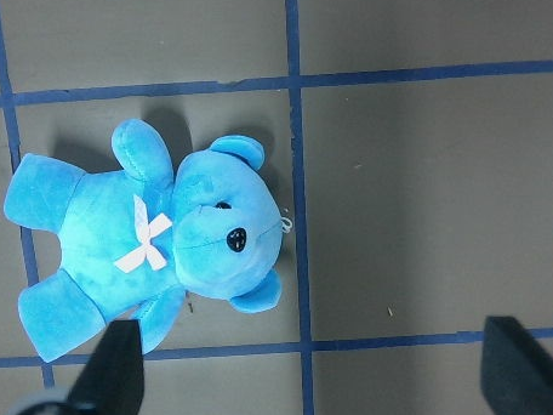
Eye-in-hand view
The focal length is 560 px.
Q1. how far point <103, 80> from point <251, 175>
A) 14.9 cm
B) 23.2 cm
A1. A

Q2. What distance is point <197, 123> from the camera at?
A) 46.6 cm
B) 81.0 cm
A2. A

Q3. Estimate how far point <3, 108> lies from point <197, 123> in the physical scene.
A) 4.5 cm
B) 8.6 cm
C) 16.2 cm
A3. C

Q4. How far does the camera sit from point <3, 108>?
A) 46.2 cm
B) 15.2 cm
C) 26.5 cm
A4. A

Q5. What's the depth to point <314, 15>?
A) 45.5 cm
B) 26.9 cm
C) 9.4 cm
D) 15.9 cm
A5. A

Q6. Of point <541, 351> and point <472, 386>, which is a longer way from the camera?
A) point <541, 351>
B) point <472, 386>
A6. B

